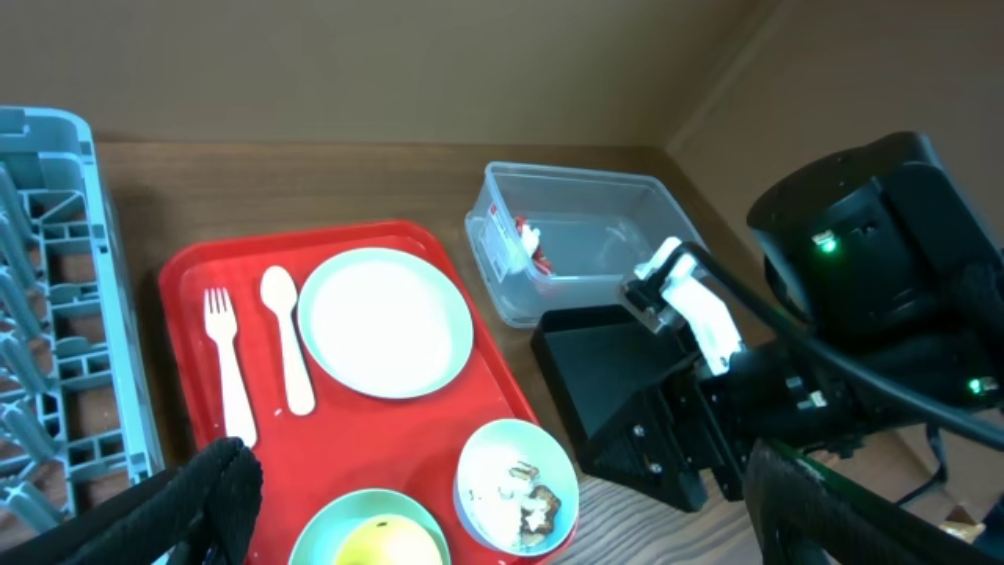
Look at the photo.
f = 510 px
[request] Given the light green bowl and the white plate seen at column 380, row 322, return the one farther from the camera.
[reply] white plate
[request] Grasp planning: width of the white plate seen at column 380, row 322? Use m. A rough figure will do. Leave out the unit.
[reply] 0.18
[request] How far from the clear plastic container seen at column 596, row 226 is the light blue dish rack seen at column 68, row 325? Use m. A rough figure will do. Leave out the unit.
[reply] 0.65
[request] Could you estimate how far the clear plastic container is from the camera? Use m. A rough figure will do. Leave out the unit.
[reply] 0.80
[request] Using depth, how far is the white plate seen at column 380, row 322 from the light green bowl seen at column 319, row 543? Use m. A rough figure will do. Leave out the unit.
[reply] 0.23
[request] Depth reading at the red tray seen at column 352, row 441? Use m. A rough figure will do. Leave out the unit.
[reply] 0.46
